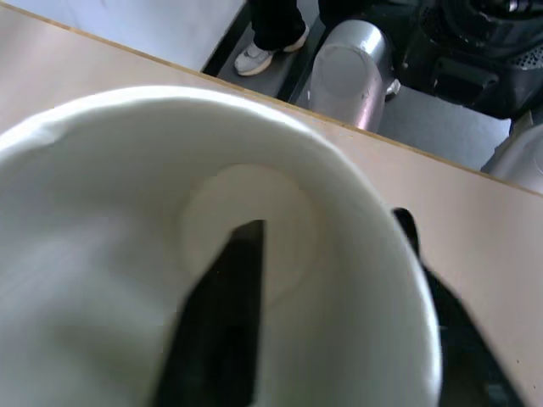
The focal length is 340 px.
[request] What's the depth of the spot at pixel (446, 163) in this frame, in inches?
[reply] Approx. 9.2 in.
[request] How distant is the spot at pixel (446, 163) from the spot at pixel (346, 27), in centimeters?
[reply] Approx. 18.8 cm.
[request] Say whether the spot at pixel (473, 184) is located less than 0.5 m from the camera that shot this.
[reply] Yes.
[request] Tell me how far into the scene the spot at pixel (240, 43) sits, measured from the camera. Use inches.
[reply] Approx. 41.7 in.
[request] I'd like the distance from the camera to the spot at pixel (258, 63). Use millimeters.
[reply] Approx. 1012 mm.
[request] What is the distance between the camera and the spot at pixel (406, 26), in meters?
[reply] Approx. 0.333 m.
